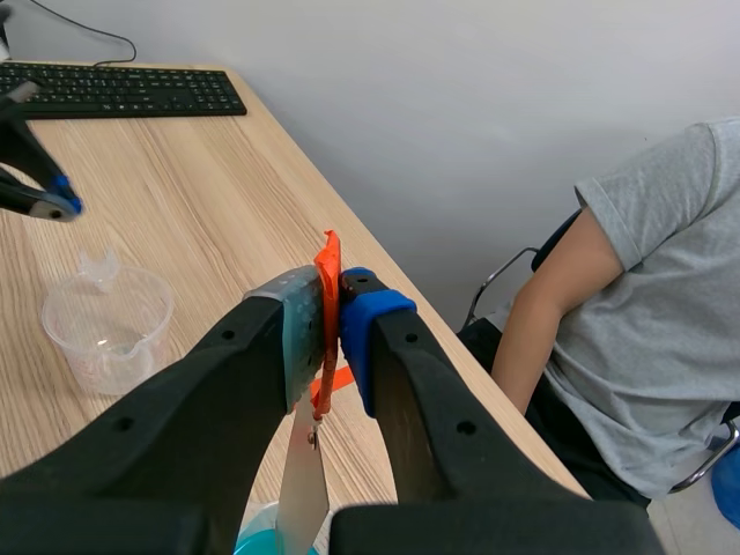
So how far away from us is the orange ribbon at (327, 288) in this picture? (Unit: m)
The range from the camera to the orange ribbon at (327, 288) is 0.122 m.
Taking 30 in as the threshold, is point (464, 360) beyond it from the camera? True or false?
false
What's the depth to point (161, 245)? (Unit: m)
Relative to the camera, point (161, 245) sits at a depth of 0.526 m.
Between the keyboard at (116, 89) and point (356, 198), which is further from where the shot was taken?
Comparing how far point (356, 198) and the keyboard at (116, 89) are from the camera, the farther is point (356, 198).
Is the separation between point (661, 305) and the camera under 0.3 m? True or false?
false
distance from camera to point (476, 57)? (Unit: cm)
Looking through the camera, point (476, 57) is about 77.9 cm away.
